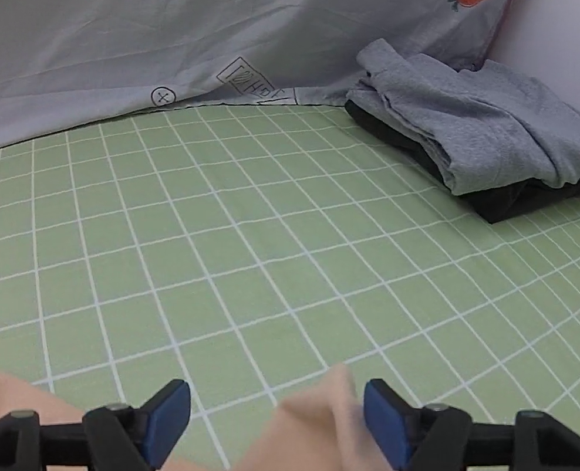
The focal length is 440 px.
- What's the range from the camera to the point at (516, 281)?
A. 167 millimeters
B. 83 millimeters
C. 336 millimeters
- C
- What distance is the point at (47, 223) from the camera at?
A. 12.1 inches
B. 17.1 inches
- A
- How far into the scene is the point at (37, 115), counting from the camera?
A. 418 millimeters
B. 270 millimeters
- A
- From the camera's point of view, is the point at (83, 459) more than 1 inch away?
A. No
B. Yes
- B
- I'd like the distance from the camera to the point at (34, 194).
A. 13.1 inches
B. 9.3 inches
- A
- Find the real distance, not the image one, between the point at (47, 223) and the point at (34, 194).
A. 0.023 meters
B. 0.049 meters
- B
